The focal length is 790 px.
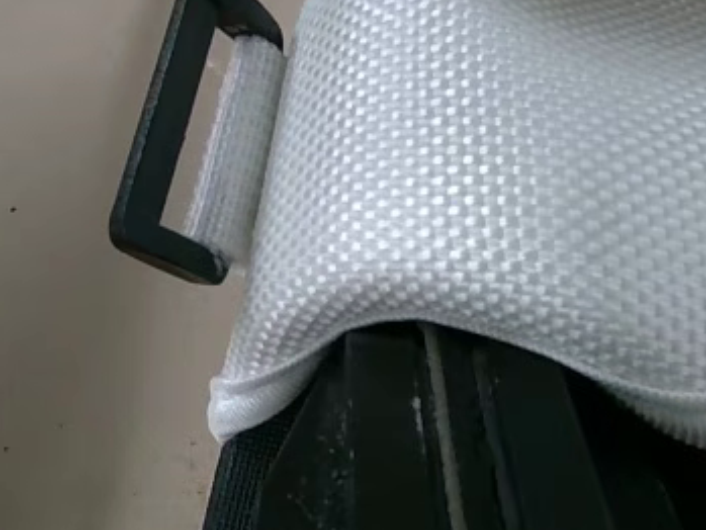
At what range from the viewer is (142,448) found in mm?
121

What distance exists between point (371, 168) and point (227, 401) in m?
0.037

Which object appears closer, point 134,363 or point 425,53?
point 425,53

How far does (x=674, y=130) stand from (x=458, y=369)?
2.9 centimetres

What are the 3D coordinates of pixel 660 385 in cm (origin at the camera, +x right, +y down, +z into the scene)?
(2.4, 0.9, 6.1)

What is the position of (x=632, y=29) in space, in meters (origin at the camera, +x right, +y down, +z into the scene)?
(0.027, -0.022, 0.074)

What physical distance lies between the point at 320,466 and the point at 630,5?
52mm

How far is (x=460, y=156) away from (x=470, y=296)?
1.2 centimetres

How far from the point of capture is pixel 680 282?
0.205 ft

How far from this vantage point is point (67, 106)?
16.5 cm

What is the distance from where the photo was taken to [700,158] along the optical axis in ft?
0.222

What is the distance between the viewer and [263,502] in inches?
2.46

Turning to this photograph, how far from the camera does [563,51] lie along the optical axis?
7.2 centimetres

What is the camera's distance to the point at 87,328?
135 mm

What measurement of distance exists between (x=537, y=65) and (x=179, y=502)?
8.1 centimetres

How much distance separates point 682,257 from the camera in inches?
2.49

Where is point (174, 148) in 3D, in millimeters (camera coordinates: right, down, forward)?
(-18, -12, 78)

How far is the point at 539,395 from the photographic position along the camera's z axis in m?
0.064

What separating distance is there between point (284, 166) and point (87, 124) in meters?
0.097

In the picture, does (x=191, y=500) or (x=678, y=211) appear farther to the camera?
(x=191, y=500)

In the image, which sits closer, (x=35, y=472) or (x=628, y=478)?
(x=628, y=478)
